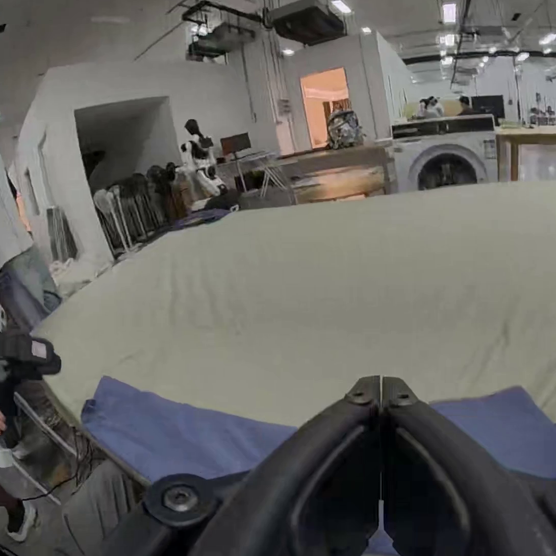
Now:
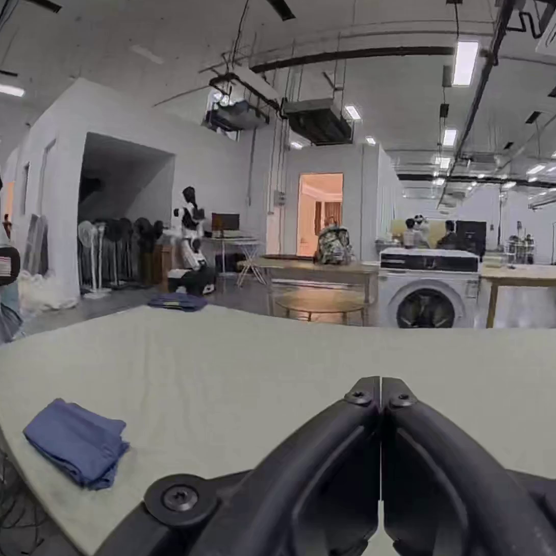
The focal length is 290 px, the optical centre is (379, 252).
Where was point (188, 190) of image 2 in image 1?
[190, 123]
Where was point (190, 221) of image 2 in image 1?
[199, 151]
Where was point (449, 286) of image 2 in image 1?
[466, 148]
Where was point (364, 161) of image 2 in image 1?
[364, 51]
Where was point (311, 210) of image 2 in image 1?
[320, 111]
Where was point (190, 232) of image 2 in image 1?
[202, 161]
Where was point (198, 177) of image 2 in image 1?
[197, 109]
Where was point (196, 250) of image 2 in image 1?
[213, 176]
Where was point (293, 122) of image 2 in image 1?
[280, 28]
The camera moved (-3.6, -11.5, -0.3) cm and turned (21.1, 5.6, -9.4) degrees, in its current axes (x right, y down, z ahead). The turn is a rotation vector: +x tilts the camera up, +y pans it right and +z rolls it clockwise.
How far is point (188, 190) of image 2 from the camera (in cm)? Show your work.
Same point in image 1: (190, 123)
Lens distortion: too large to triangulate
Estimated depth ≈ 353.4 cm
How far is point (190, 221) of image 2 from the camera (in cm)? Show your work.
Same point in image 1: (199, 151)
Lens distortion: too large to triangulate
Estimated depth ≈ 352.6 cm
